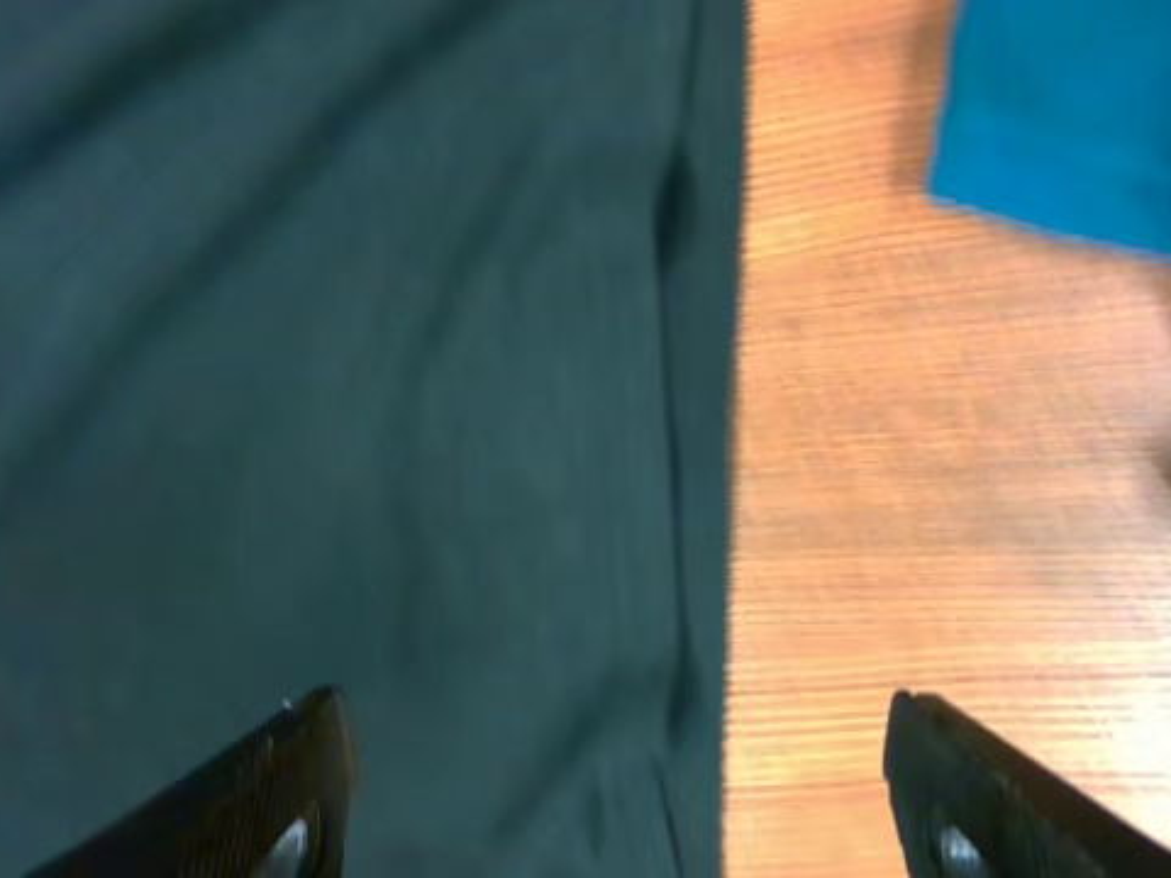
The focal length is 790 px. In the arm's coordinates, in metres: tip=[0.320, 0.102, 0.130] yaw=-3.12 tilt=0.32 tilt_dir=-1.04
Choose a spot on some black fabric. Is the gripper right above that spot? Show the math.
Black fabric: at (298, 247)
Where the gripper would land: (716, 484)
Gap right in the image ≈ -0.131 m
Gap up in the image ≈ 0.070 m
Image right, in the arm's axes = (cos(yaw), sin(yaw)) = (cos(-3.12), sin(-3.12)) = (-1.000, -0.022)
Image up, in the arm's axes = (-sin(yaw), cos(yaw)) = (0.022, -1.000)
Move = gap right × image right + gap up × image up = -0.131 × (-1.000, -0.022) + 0.070 × (0.022, -1.000) = (0.133, -0.067) m
New position = tip + move = (0.320, 0.102) + (0.133, -0.067) = (0.453, 0.035) m
Length of the move = √(0.133² + (-0.067)²) = 0.149 m
Lined up (within 0.02 m)? 0.149 ≥ 0.02, so no
